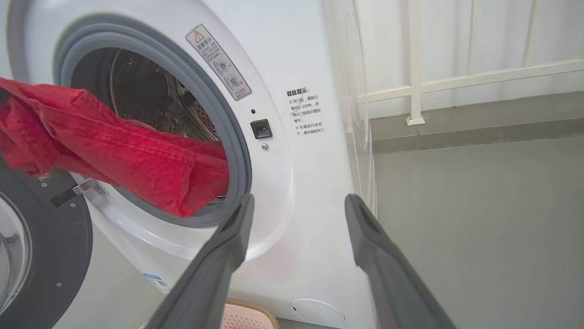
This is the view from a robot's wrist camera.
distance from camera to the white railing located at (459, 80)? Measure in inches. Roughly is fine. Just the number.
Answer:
33
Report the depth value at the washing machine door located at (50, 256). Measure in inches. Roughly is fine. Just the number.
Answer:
15
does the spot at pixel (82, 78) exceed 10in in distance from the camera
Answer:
yes
